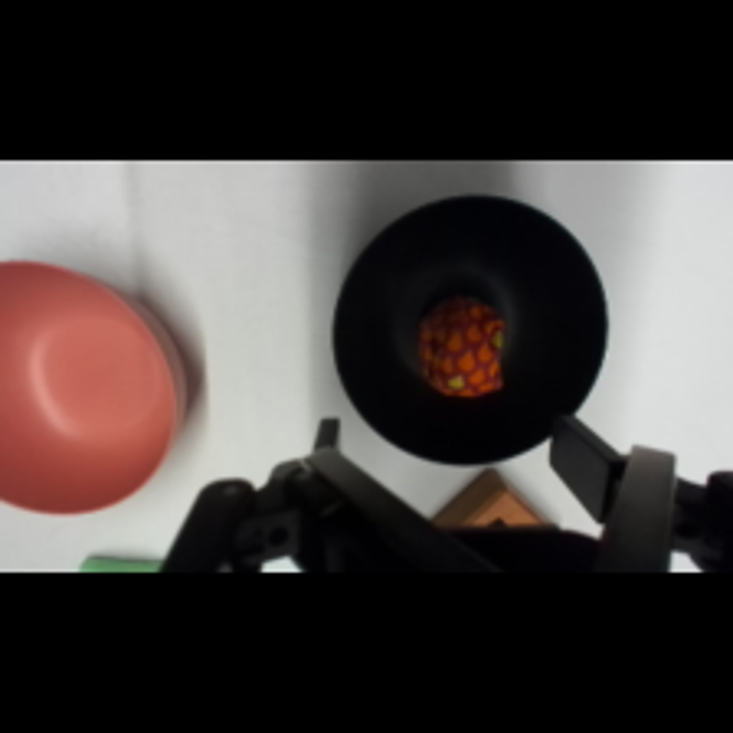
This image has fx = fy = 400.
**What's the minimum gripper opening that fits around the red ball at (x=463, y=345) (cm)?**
Best guess: 5.8 centimeters.

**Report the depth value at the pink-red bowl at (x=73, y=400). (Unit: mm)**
Its depth is about 323 millimeters.

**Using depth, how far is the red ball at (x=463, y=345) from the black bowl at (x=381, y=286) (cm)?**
Looks like 7.5 centimeters.

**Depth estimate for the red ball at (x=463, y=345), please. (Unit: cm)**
I'd say 28.1 centimeters.

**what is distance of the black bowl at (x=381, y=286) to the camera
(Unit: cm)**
Depth: 29.6 centimeters.

